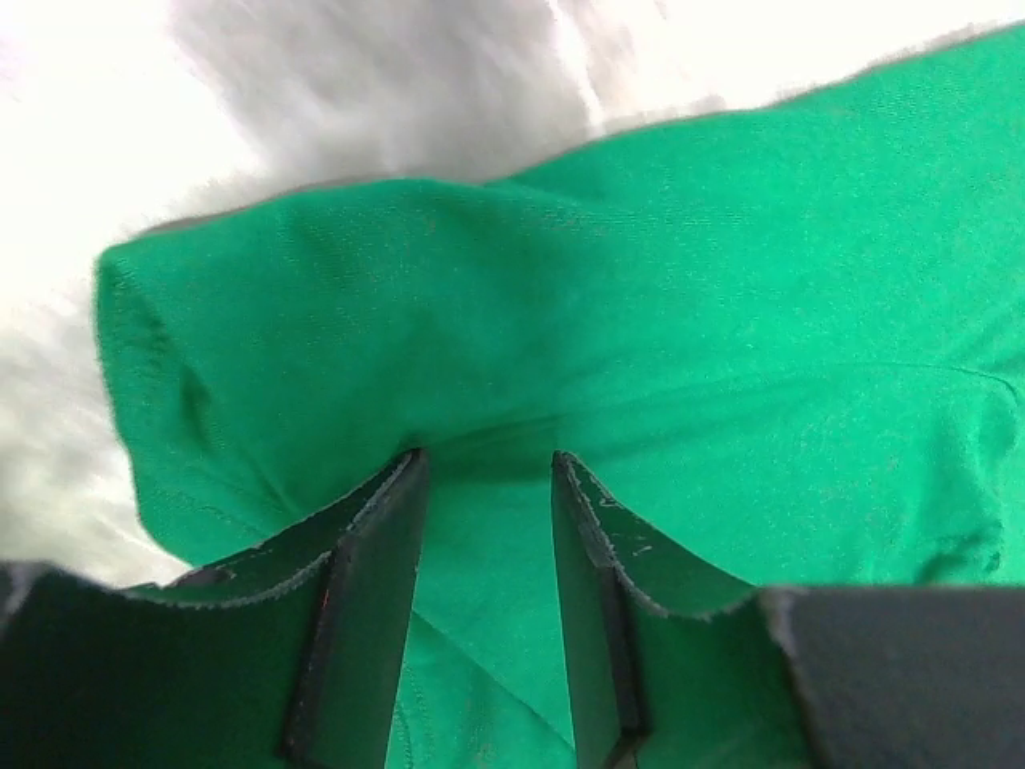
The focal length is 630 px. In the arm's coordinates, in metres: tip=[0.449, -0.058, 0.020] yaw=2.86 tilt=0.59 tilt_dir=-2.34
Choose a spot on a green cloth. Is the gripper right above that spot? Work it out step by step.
Green cloth: pixel (753, 311)
Where the gripper would land: (473, 441)
Gap right in the picture ≈ 0.080 m
Gap up in the picture ≈ 0.029 m
Picture right, in the arm's axes = (cos(yaw), sin(yaw)) = (cos(2.86), sin(2.86)) = (-0.961, 0.278)
Picture up, in the arm's axes = (-sin(yaw), cos(yaw)) = (-0.278, -0.961)
Move = gap right × picture right + gap up × picture up = 0.080 × (-0.961, 0.278) + 0.029 × (-0.278, -0.961) = (-0.085, -0.006) m
Goal = tip + move = (0.449, -0.058) + (-0.085, -0.006) = (0.364, -0.064) m
Distance to move = √((-0.085)² + (-0.006)²) = 0.085 m
Lined up (within 0.02 m)? 0.085 ≥ 0.02, so no
